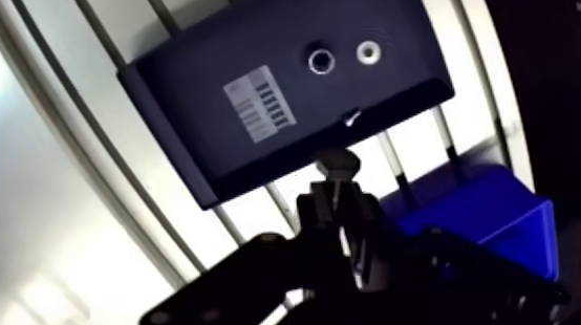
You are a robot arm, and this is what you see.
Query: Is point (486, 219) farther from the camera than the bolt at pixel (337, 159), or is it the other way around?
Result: Point (486, 219) is deeper.
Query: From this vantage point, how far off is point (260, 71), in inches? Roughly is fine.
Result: It's 11 inches away.
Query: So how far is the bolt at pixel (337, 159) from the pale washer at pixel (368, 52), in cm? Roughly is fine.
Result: Best guess: 14 centimetres.
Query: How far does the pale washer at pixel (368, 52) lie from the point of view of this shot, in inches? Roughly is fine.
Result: Looks like 11 inches.
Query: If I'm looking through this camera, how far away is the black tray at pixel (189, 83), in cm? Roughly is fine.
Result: Depth: 28 centimetres.
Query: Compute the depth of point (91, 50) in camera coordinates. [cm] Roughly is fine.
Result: 27 centimetres, roughly.
